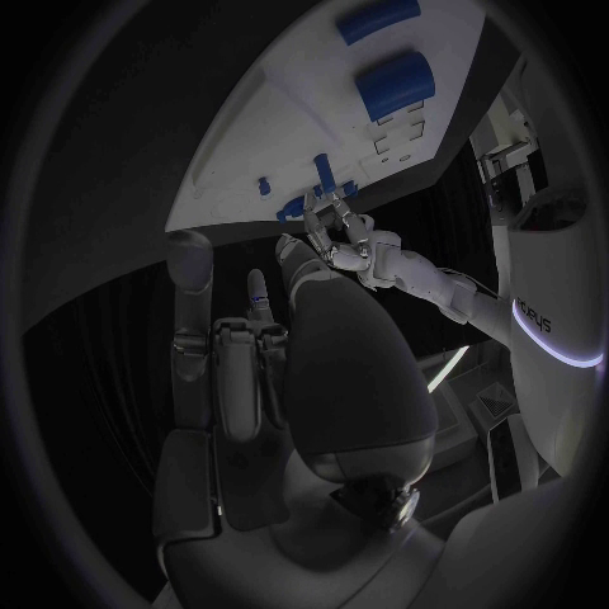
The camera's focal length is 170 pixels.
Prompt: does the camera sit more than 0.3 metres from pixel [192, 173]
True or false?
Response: false

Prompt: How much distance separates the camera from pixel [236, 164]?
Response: Looks like 0.131 metres.

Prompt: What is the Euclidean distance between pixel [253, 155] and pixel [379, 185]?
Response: Roughly 0.415 metres in a straight line.

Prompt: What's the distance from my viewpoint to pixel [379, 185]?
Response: Its depth is about 0.407 metres.

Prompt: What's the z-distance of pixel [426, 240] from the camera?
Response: I'd say 1.199 metres.

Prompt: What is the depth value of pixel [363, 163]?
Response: 0.240 metres or so.

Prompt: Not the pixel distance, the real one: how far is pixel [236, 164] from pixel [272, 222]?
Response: It comes to 0.284 metres.

